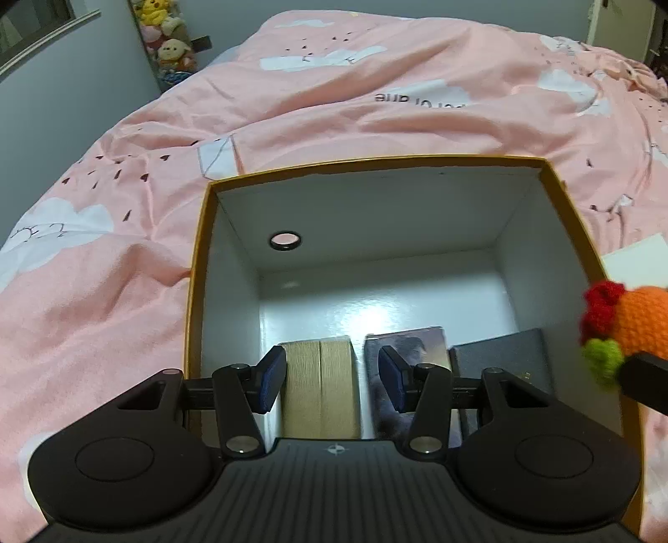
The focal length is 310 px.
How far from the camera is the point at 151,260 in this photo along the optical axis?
21.7cm

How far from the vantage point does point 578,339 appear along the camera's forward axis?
0.15 metres

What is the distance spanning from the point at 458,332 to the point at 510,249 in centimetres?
8.1

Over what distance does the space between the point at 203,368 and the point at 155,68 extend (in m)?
2.06

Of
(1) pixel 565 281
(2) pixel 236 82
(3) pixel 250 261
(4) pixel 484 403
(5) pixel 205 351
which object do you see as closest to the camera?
(4) pixel 484 403

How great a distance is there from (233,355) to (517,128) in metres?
0.40

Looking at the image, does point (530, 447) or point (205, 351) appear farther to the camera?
point (205, 351)

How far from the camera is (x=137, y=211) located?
0.904 feet

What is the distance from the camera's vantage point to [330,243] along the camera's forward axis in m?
0.23

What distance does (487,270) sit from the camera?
0.810 ft

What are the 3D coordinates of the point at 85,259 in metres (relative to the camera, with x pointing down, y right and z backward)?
(-0.014, -0.197, -0.186)

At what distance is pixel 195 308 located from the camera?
0.13m

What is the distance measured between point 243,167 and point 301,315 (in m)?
0.17

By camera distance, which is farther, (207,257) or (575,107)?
(575,107)

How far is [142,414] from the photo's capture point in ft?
0.20

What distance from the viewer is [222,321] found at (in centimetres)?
15.7

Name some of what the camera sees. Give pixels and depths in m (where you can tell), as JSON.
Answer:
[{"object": "gold box", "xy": [319, 393]}, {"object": "dark book", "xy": [501, 359], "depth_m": 0.190}, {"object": "purple booklet", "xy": [407, 342], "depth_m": 0.207}, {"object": "open cardboard box", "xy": [200, 267], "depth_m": 0.137}]

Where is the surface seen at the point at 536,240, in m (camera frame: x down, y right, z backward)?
(-0.027, 0.143, -0.188)
